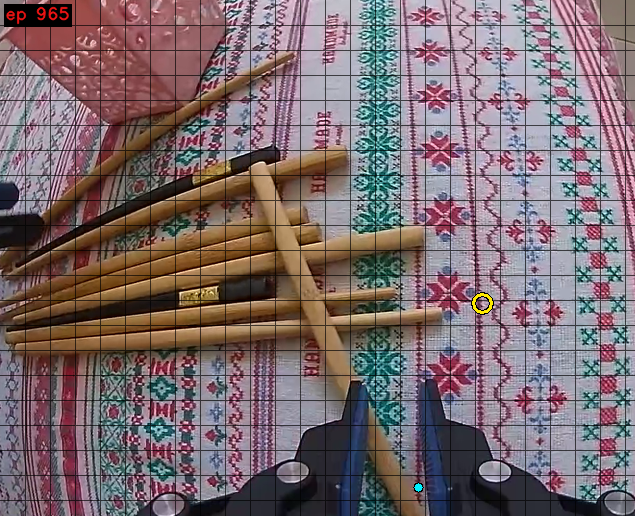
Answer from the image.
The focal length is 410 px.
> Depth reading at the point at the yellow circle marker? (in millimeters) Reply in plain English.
Depth: 130 millimetres.
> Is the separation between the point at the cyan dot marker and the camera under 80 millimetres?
No.
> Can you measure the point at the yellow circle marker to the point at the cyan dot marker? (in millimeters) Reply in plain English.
Looks like 68 millimetres.
